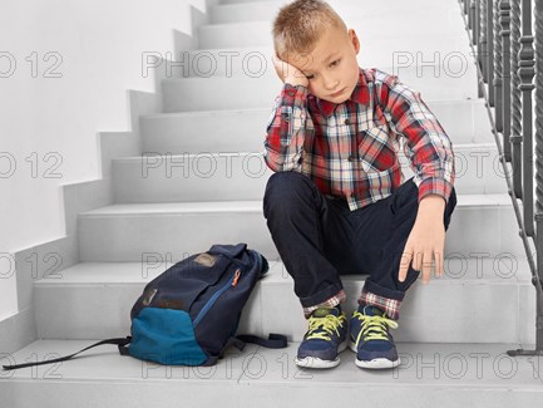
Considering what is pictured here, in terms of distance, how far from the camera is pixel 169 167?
2340 mm

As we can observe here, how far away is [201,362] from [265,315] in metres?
0.22

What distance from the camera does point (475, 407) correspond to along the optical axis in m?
1.42

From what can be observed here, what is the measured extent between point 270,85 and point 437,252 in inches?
56.6

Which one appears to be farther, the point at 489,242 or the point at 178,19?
the point at 178,19

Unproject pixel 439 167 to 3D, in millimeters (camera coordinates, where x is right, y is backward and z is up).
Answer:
(347, -1585, 75)

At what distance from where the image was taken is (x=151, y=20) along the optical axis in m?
3.02

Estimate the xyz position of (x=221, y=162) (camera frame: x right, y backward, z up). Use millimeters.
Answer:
(-151, -2295, 124)

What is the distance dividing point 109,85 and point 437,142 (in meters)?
1.34

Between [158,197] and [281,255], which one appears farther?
[158,197]

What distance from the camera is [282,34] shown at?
1.61 metres

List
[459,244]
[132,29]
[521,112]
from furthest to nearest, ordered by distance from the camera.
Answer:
[132,29] → [459,244] → [521,112]

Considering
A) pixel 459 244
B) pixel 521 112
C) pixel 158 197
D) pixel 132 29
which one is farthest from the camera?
pixel 132 29

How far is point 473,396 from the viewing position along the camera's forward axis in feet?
4.64

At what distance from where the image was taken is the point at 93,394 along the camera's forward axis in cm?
156

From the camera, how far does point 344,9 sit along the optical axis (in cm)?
331

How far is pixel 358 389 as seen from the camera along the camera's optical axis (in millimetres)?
1458

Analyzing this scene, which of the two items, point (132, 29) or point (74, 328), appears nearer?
point (74, 328)

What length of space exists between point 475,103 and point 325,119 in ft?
2.57

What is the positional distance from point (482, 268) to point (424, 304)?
184 millimetres

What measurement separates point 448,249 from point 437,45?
1.36 metres

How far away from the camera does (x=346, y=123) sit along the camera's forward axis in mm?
1747

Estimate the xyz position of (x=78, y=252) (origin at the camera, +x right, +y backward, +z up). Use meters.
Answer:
(-0.55, -2.16, -0.14)
